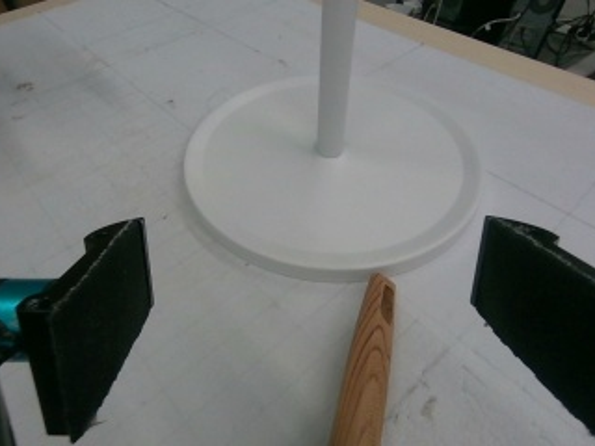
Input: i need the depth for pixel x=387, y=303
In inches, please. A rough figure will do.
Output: Maybe 8 in.
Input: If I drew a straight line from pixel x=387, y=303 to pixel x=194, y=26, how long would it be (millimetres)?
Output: Around 398 mm, point to point.
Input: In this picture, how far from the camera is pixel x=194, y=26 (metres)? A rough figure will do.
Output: Close to 0.45 m.
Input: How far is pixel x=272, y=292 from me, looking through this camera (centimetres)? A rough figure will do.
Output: Somewhere near 22 cm.
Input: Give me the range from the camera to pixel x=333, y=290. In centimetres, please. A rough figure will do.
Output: 22 cm.
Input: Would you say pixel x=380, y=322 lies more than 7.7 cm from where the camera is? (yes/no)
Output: Yes
